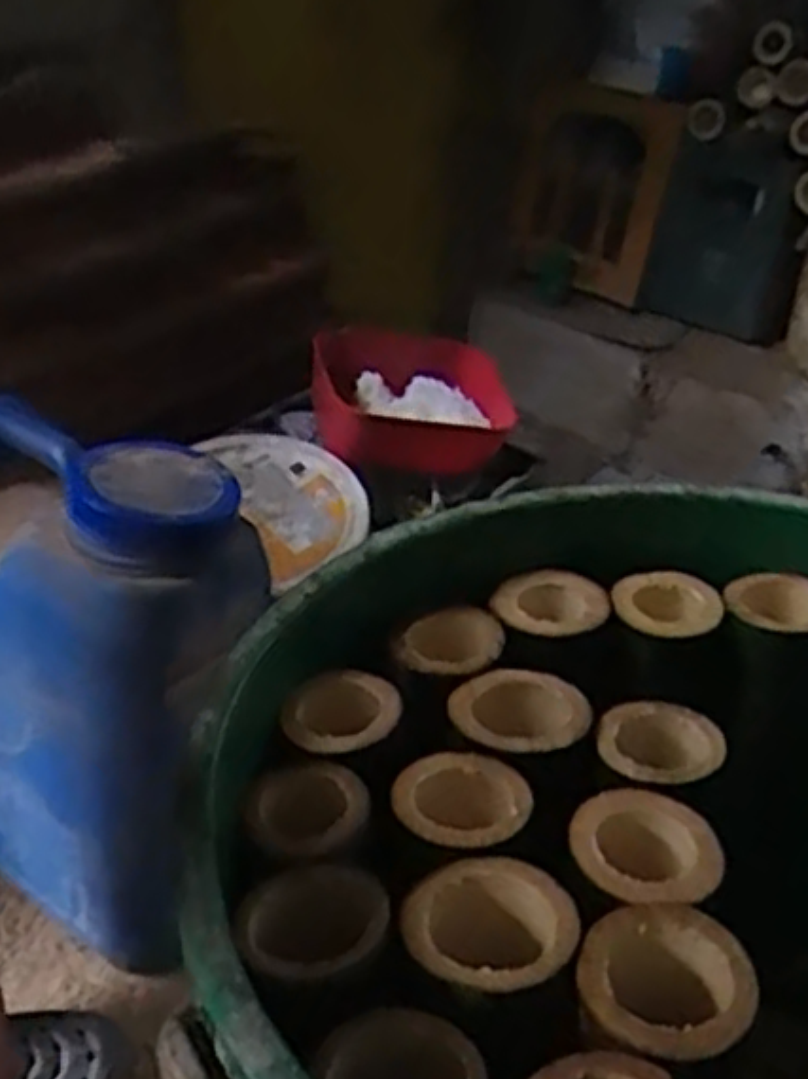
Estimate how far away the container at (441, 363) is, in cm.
125.2
